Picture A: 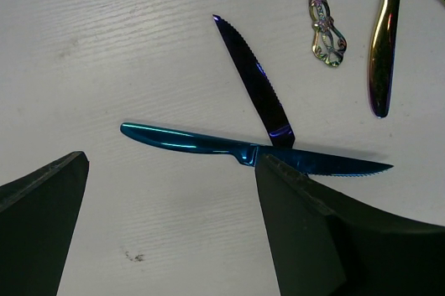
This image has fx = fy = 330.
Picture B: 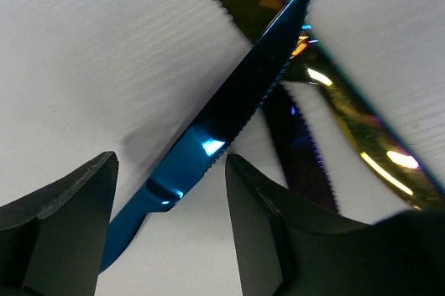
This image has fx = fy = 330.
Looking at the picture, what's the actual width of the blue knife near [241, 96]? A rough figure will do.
19mm
